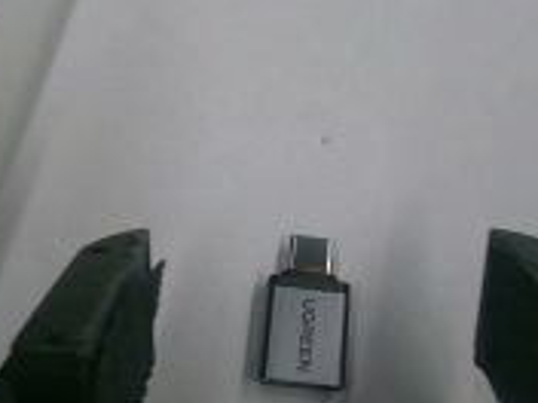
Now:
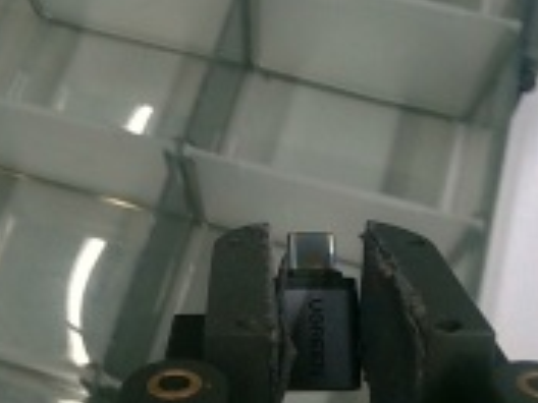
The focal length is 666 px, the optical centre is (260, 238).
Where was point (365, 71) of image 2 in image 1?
out of view
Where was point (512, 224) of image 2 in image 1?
out of view
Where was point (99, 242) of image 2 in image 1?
out of view
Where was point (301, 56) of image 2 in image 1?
out of view
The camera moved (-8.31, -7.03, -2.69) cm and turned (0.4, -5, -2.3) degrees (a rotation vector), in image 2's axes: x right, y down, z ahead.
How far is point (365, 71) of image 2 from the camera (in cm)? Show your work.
In image 1: out of view, so can't triangulate
Estimated depth: about 17.6 cm
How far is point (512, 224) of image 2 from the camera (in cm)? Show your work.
In image 1: out of view, so can't triangulate
Estimated depth: about 17.7 cm
